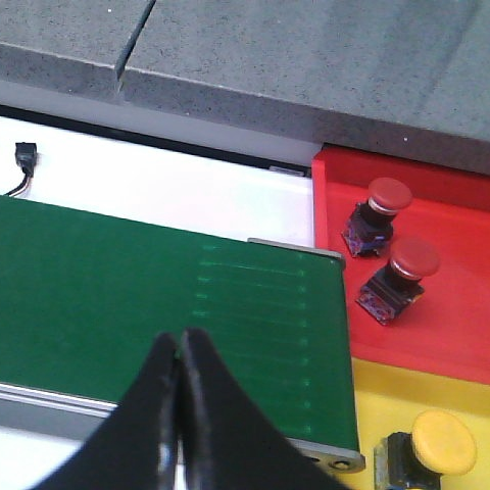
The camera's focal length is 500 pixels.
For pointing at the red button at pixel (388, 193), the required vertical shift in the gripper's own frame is down.
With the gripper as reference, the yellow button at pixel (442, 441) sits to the right.
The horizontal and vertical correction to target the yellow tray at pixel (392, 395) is 6.3 in right and 7.2 in down.
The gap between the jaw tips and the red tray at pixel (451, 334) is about 15.7 in.
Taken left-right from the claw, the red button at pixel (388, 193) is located 6.9 in right.
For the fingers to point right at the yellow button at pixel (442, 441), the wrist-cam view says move down.
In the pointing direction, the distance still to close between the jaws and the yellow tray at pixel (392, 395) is 8.9 in.
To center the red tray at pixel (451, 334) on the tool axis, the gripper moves 9.1 in right and 6.4 in down.
